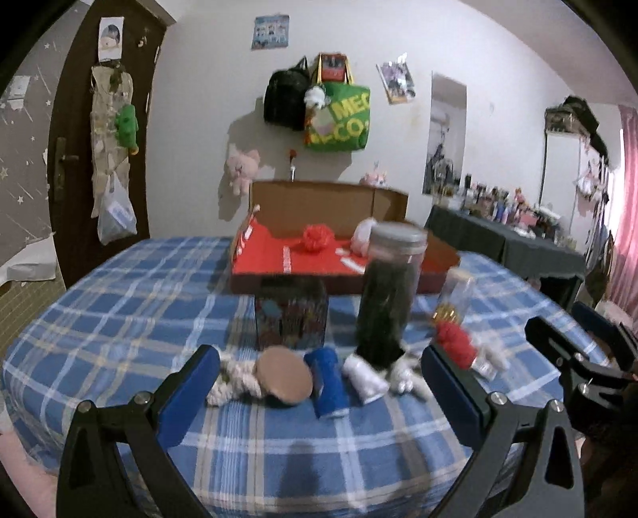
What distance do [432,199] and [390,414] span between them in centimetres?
156.0

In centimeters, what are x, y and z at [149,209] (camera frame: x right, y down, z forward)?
(-111.0, -43.9, 126.9)

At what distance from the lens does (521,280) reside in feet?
1.424

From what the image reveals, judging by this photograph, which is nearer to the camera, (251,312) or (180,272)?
(251,312)

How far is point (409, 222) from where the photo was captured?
527 millimetres

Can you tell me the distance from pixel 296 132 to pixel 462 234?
1.071 metres

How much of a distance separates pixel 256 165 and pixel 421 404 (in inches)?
52.62

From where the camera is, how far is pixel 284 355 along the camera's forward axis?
0.204m

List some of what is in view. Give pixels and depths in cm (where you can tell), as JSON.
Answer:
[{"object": "red yarn ball", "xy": [455, 345], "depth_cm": 22.5}, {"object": "dark printed tin", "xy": [291, 313], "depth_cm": 22.5}, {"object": "knotted rope toy", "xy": [233, 381]}, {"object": "tall jar", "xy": [389, 291], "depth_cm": 22.8}, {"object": "open cardboard box", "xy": [331, 203], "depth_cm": 54.9}, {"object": "blue roll", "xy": [327, 381], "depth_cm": 19.6}]

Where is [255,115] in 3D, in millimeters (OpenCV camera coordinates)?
(-360, -903, 1122)

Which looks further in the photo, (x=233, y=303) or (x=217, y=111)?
(x=217, y=111)

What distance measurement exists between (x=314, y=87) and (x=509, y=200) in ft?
4.889

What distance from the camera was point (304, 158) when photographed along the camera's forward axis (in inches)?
49.85

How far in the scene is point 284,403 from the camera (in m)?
0.184

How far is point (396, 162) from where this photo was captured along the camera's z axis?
1313mm

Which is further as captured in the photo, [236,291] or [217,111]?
[217,111]

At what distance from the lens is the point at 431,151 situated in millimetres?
1289

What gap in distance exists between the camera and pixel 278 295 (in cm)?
22.0
